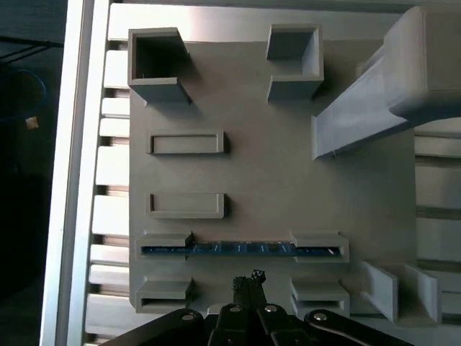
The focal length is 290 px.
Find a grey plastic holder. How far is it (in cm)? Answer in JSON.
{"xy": [293, 42], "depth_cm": 19.3}
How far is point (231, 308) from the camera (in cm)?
11.5
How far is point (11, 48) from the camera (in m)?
1.036
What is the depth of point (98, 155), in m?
0.230
